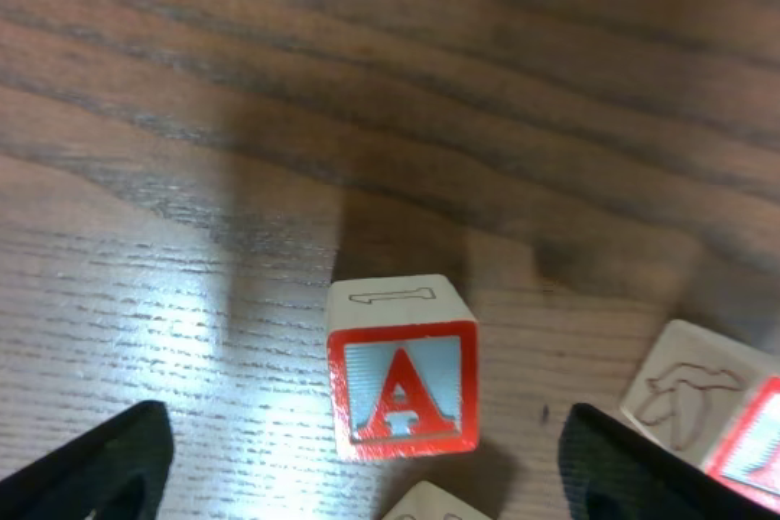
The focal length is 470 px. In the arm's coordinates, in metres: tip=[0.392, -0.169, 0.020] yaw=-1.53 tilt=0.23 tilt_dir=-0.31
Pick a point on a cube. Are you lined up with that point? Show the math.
Cube: pixel (722, 405)
Spot straight below the gripper: (357, 426)
Offset right in the picture ≈ 0.081 m
Offset up in the picture ≈ 0.002 m
Picture right, in the arm's axes = (cos(yaw), sin(yaw)) = (cos(-1.53), sin(-1.53)) = (0.041, -0.999)
Picture up, in the arm's axes = (-sin(yaw), cos(yaw)) = (0.999, 0.041)
Move = offset right * picture right + offset up * picture up = 0.081 * (0.041, -0.999) + 0.002 * (0.999, 0.041) = (0.005, -0.081) m
Goal = tip + move = (0.392, -0.169) + (0.005, -0.081) = (0.397, -0.250) m
Length of the move = sqrt(0.005^2 + (-0.081)^2) = 0.081 m
Lined up (within 0.02 m)? 0.081 >= 0.02, so no
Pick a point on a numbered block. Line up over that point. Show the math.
Numbered block: pixel (402, 324)
Spot straight below the gripper: (357, 426)
Offset right in the picture ≈ 0.008 m
Offset up in the picture ≈ 0.023 m
Picture right, in the arm's axes = (cos(yaw), sin(yaw)) = (cos(-1.53), sin(-1.53)) = (0.041, -0.999)
Picture up, in the arm's axes = (-sin(yaw), cos(yaw)) = (0.999, 0.041)
Move = offset right * picture right + offset up * picture up = 0.008 * (0.041, -0.999) + 0.023 * (0.999, 0.041) = (0.023, -0.007) m
Goal = tip + move = (0.392, -0.169) + (0.023, -0.007) = (0.415, -0.176) m
Length of the move = sqrt(0.023^2 + (-0.007)^2) = 0.024 m
Lined up before moving (within 0.02 m)? 0.024 >= 0.02, so no
